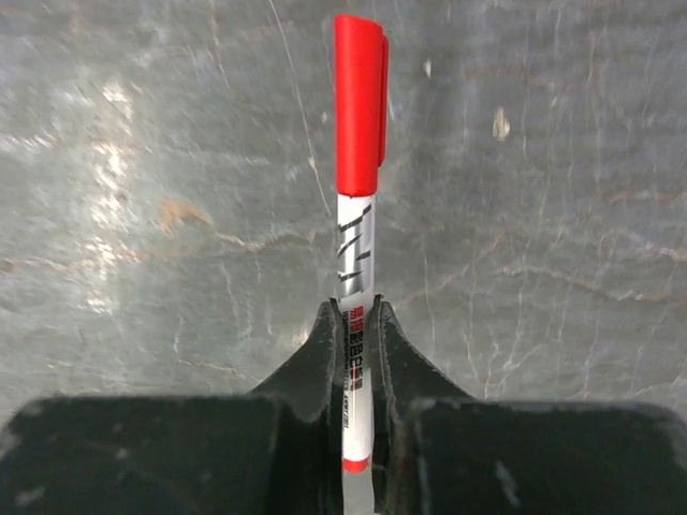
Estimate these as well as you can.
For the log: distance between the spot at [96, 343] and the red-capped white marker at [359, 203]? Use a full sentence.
The real-world distance between the spot at [96, 343] and the red-capped white marker at [359, 203] is approximately 13.8 cm.
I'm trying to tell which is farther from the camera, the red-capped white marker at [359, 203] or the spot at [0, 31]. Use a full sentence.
Of the red-capped white marker at [359, 203] and the spot at [0, 31], the more remote from the camera is the spot at [0, 31].
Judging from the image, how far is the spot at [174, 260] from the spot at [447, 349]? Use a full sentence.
As the crow flies, the spot at [174, 260] to the spot at [447, 349] is 11.7 cm.
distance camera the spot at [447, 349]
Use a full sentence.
From where the picture was taken, the spot at [447, 349] is about 19.6 cm away.
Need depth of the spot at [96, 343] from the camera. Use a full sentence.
In camera coordinates, the spot at [96, 343] has a depth of 19.3 cm.
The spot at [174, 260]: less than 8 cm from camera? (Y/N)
N
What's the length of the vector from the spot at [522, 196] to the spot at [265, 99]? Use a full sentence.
Measured point to point, the spot at [522, 196] and the spot at [265, 99] are 10.3 cm apart.
